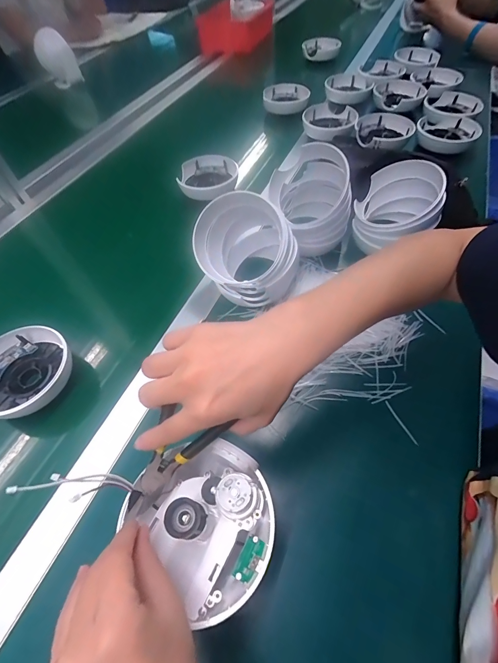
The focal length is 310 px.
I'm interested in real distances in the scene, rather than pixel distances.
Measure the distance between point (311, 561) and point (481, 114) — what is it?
2.842ft

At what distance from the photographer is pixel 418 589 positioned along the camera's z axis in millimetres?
291

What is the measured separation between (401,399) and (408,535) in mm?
137

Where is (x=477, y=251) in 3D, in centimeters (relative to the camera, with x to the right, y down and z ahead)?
(19.0, -6.6, 25.8)

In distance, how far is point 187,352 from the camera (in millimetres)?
209

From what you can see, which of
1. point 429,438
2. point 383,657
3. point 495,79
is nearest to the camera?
point 383,657

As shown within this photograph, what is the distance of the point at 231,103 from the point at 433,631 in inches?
56.39

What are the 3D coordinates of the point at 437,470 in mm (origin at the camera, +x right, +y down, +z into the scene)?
(196, 145, 324)

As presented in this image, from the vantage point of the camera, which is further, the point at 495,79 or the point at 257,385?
the point at 495,79

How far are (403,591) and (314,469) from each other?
0.128m

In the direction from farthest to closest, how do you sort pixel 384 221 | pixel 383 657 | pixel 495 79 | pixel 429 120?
pixel 495 79 → pixel 429 120 → pixel 384 221 → pixel 383 657

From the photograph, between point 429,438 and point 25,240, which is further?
point 25,240

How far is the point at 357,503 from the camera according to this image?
336mm

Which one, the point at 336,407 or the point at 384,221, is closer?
the point at 336,407

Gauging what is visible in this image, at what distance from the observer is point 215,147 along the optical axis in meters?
1.183

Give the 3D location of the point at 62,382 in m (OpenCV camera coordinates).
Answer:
(-0.225, 0.062, 0.376)

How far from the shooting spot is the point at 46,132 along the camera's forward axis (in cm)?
111.5

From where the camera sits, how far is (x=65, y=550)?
12.72 inches

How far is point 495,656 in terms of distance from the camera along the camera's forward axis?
0.184m

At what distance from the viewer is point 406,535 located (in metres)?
0.316

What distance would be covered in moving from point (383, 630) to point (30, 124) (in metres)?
1.559

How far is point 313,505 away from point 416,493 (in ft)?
0.356

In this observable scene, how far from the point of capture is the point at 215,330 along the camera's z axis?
0.706 ft
